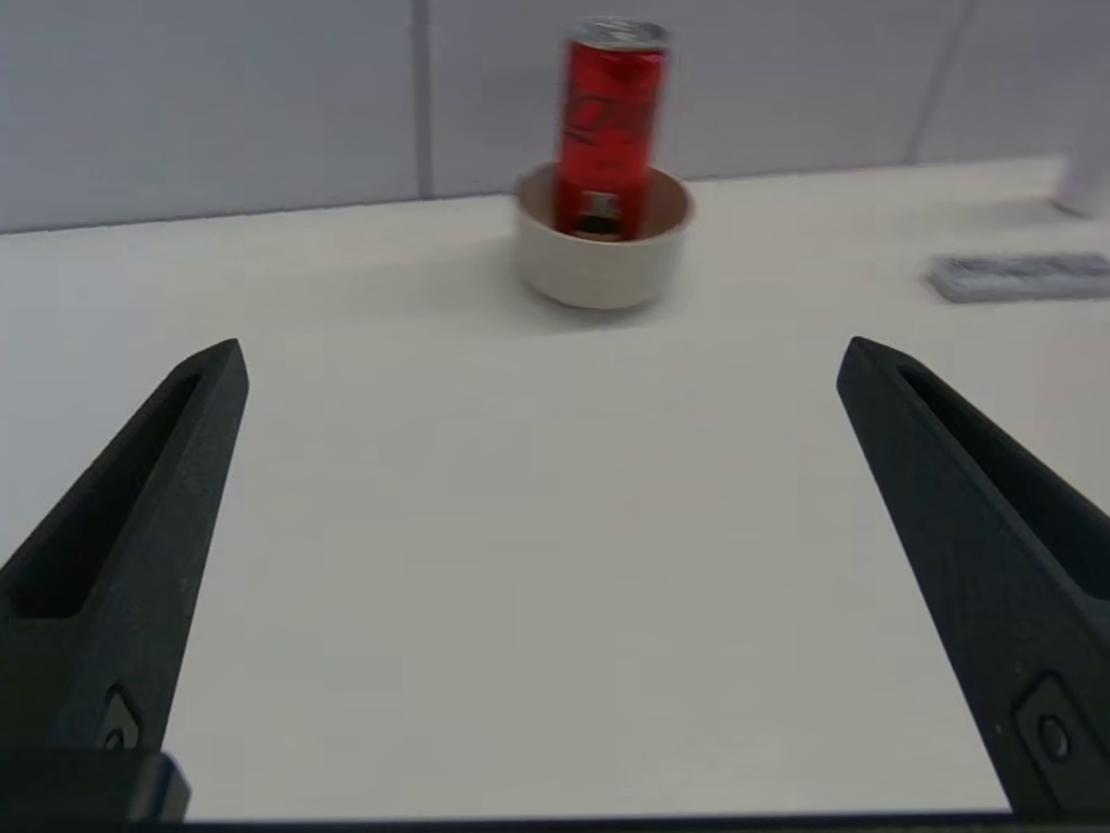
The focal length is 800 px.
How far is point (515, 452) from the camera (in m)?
0.413
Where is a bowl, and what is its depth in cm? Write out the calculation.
Position in the image: (601, 266)
Edge pixels: (515, 234), (683, 243)
Apparent span = √((683 - 515)² + (243 - 234)²) = 168 px
Actual span ≈ 10.0 cm
Distance from the camera = focal length × actual span / apparent span = 800 × 10.0 / 168 = 47.6 cm
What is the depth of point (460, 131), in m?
0.578
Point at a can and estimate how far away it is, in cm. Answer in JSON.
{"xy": [611, 105], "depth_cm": 44.3}
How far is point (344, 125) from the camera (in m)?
0.561
